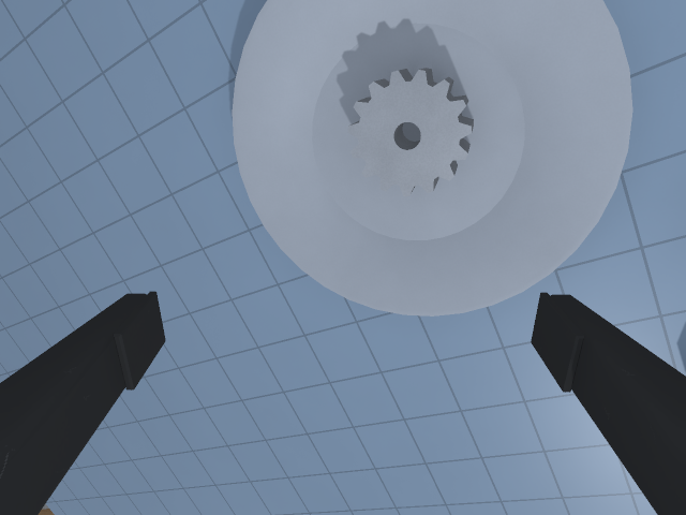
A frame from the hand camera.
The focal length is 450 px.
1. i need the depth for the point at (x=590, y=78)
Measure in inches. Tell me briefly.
I'd estimate 7.6 inches.
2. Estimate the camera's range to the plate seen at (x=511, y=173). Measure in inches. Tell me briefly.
Around 9.0 inches.
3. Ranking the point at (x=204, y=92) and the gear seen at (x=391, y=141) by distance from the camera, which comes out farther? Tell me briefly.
The point at (x=204, y=92) is more distant.
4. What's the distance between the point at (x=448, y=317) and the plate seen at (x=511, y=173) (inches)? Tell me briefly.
I get 3.7 inches.
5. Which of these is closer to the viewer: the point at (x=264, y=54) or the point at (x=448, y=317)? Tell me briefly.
I'd say the point at (x=264, y=54).
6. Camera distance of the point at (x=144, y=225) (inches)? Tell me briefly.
Looks like 12.5 inches.
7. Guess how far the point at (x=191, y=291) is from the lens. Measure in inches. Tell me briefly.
Around 12.9 inches.
